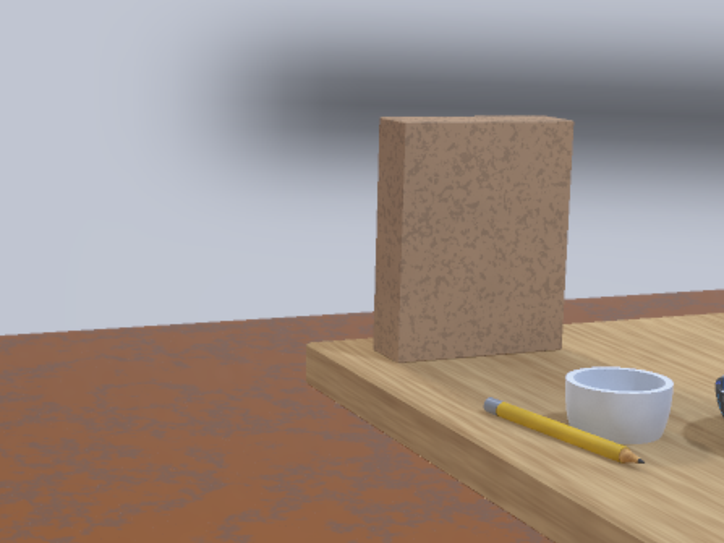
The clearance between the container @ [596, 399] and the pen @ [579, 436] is 0.7 centimeters.
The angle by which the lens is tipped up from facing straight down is 80 degrees.
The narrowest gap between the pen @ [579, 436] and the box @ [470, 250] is 12.2 centimeters.
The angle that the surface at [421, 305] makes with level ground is 90 degrees.
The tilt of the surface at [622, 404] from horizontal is 88 degrees.
